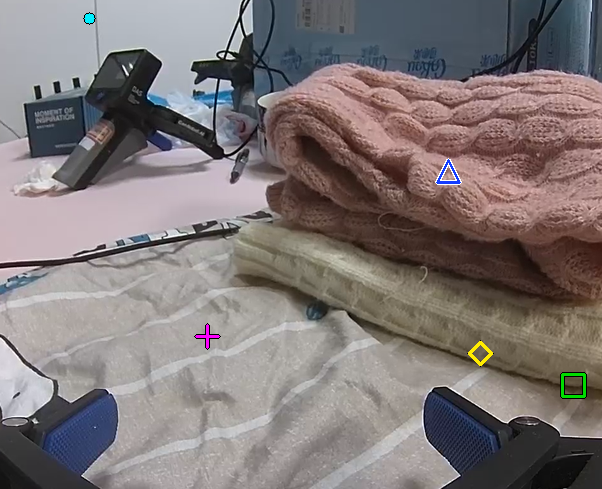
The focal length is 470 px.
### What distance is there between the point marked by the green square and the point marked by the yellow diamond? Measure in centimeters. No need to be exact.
around 5 centimetres

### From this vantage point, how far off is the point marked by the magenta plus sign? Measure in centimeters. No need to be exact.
around 23 centimetres

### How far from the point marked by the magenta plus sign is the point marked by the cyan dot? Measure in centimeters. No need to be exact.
around 182 centimetres

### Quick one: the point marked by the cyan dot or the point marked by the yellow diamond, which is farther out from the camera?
the point marked by the cyan dot

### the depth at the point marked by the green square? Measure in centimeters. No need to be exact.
around 19 centimetres

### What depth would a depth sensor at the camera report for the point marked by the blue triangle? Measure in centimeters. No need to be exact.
around 22 centimetres

